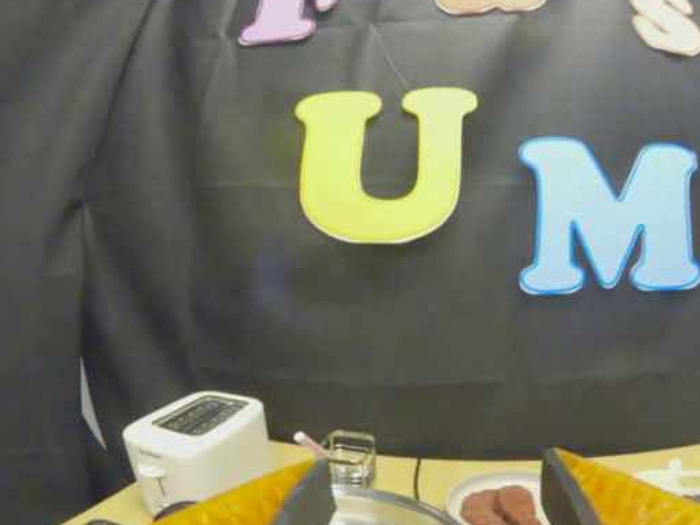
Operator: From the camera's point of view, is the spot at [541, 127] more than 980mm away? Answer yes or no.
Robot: no
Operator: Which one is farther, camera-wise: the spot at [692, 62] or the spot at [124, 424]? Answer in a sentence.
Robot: Out of the spot at [692, 62] and the spot at [124, 424], the one further from the camera is the spot at [124, 424].
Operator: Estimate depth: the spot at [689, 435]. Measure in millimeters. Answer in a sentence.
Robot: From the lens, the spot at [689, 435] is about 688mm away.
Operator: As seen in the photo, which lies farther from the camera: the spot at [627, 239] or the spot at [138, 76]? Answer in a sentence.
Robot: Between the spot at [138, 76] and the spot at [627, 239], the one that lies farther from the camera is the spot at [138, 76].
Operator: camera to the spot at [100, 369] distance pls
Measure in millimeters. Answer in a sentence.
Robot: The distance from the camera to the spot at [100, 369] is 941mm.
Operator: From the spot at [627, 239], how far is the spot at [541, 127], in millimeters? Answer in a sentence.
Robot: Taking depth into account, the spot at [627, 239] and the spot at [541, 127] are 307mm apart.
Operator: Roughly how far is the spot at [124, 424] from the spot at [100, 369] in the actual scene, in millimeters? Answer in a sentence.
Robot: The 3D distance between the spot at [124, 424] and the spot at [100, 369] comes to 163mm.
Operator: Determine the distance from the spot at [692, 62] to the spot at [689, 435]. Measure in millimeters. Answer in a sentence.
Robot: From the spot at [692, 62] to the spot at [689, 435] it is 983mm.
